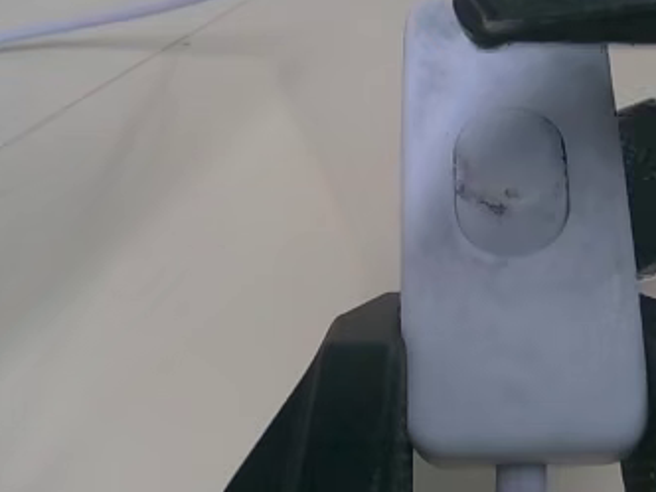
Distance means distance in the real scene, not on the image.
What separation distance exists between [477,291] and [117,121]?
26.8 centimetres

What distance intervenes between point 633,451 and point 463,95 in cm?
4.3

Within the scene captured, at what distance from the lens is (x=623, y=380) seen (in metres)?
0.073

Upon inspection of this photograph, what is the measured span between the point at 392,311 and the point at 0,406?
0.540 ft

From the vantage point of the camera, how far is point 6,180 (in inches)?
11.66

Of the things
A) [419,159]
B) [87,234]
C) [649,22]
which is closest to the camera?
[649,22]

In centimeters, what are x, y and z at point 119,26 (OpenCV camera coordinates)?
(-9.7, -10.4, 38.6)

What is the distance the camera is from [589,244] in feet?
0.256

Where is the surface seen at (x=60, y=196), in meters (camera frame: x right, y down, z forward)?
(-0.092, -0.017, 0.287)

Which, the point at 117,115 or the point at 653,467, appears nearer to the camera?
the point at 653,467

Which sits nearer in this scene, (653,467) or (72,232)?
(653,467)

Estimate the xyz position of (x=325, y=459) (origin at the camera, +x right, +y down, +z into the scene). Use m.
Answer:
(0.000, 0.018, 0.067)

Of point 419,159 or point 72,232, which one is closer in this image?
point 419,159

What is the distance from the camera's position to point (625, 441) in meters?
0.073

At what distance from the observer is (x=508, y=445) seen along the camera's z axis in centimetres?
7.5

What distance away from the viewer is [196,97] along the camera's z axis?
33.6 centimetres

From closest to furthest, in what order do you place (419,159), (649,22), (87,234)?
1. (649,22)
2. (419,159)
3. (87,234)

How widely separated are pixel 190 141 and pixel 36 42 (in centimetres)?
11.8

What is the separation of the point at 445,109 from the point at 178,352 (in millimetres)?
154

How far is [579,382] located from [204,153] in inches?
9.65

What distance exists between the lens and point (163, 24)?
1.271 feet

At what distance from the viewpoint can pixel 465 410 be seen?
7.7 centimetres

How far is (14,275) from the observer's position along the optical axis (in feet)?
0.841
